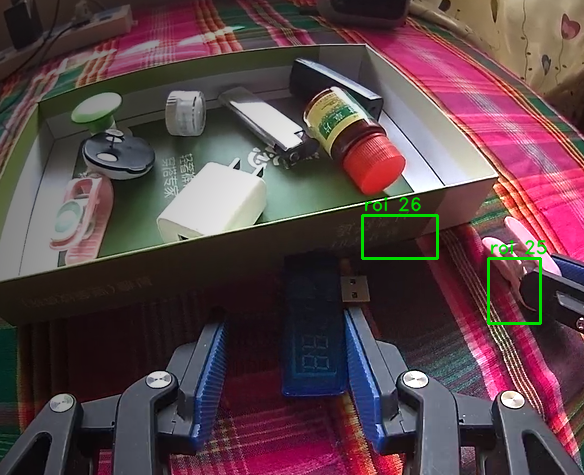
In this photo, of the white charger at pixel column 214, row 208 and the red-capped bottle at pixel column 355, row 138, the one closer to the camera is the white charger.
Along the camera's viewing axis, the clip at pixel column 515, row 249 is 5.3 inches out.
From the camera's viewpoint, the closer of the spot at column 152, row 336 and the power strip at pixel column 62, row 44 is the spot at column 152, row 336.
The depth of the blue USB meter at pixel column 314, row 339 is 4.4 inches.
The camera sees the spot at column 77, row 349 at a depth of 4.5 inches.
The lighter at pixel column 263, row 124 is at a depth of 7.3 inches.
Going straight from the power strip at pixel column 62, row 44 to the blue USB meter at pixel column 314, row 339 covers 17.6 inches.
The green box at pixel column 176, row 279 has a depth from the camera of 4.7 inches.
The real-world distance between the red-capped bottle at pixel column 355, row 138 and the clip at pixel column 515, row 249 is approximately 3.8 inches.
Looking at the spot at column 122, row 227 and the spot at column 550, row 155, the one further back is the spot at column 550, row 155.
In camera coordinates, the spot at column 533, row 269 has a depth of 4.9 inches.
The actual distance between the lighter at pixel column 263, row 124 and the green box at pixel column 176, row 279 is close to 4.2 inches.
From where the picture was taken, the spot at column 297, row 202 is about 6.5 inches away.
